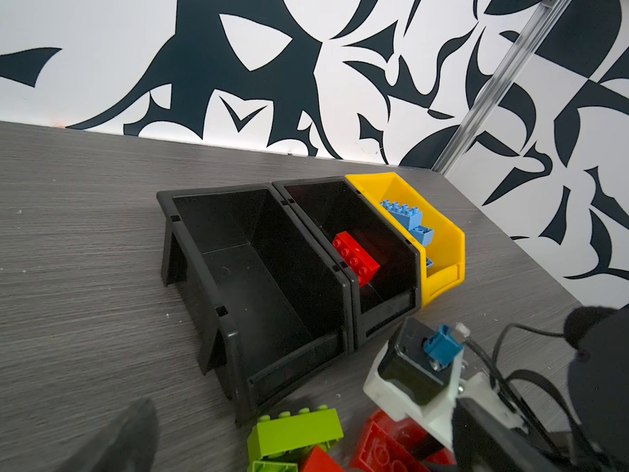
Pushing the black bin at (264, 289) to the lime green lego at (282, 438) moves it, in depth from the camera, closer
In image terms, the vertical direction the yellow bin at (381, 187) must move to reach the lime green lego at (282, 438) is down.
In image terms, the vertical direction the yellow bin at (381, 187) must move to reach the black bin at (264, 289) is down.
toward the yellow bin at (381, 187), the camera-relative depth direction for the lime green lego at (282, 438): farther
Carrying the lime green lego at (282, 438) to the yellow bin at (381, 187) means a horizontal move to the right in the frame.
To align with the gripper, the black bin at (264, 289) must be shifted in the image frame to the right.
